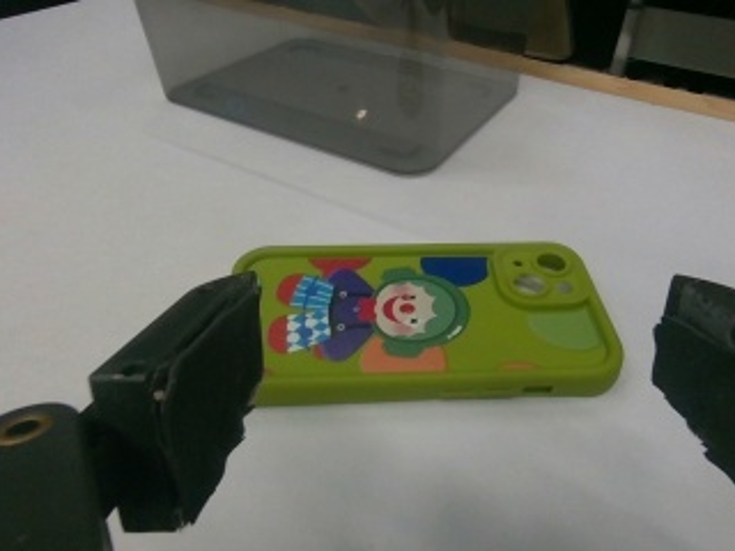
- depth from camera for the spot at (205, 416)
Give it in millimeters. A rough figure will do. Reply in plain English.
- The spot at (205, 416) lies at roughly 74 mm from the camera.
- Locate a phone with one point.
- (428, 320)
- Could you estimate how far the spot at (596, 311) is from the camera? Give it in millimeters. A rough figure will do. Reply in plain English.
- Judging by eye, the spot at (596, 311) is 190 mm from the camera.
